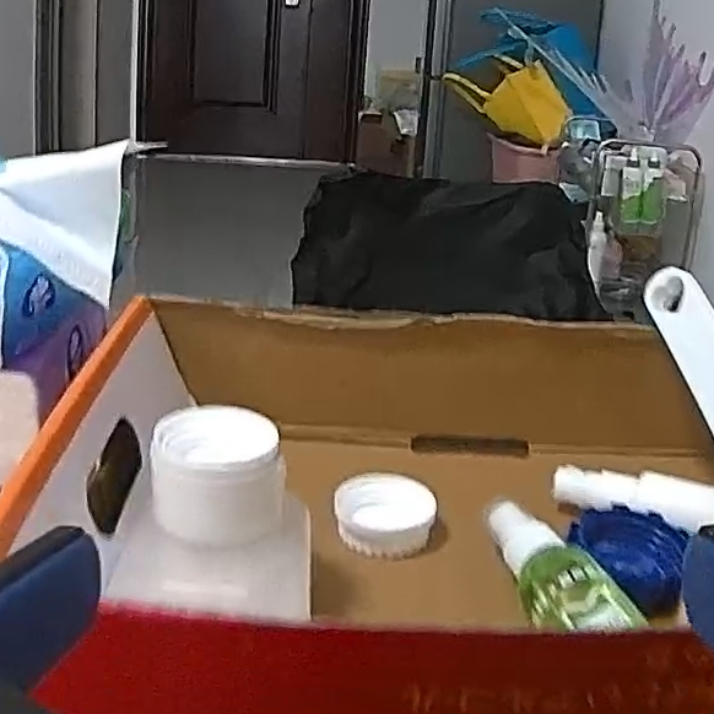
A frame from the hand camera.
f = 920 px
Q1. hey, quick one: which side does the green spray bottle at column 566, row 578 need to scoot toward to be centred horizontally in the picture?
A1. Left.

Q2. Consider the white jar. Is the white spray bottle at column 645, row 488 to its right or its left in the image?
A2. Right.

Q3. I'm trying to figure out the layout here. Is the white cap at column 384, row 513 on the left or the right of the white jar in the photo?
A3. Right.

